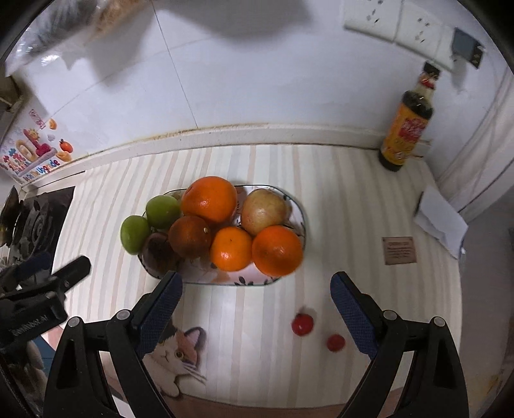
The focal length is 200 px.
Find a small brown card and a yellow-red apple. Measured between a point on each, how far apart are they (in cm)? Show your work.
Small brown card: pixel (398, 250), depth ≈ 27.7 cm
Yellow-red apple: pixel (263, 214), depth ≈ 25.6 cm
Difference in the image plane ≈ 24.5 cm
Depth difference = 27.7 - 25.6 = 2.1 cm
Straight-line distance = √(difference in the image plane² + depth difference²) = √(24.5² + 2.1²) = 24.6 cm
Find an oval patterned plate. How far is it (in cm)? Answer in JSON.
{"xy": [225, 278], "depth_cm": 26.9}
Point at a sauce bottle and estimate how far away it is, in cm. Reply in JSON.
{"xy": [406, 125], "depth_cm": 24.2}
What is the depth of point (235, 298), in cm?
27.5
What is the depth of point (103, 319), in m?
0.263
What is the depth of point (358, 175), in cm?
34.6
